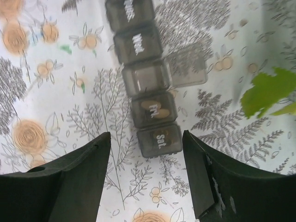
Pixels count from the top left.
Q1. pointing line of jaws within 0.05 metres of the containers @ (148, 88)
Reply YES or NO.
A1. YES.

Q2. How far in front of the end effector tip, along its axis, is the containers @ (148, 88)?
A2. 36 millimetres along the approach axis.

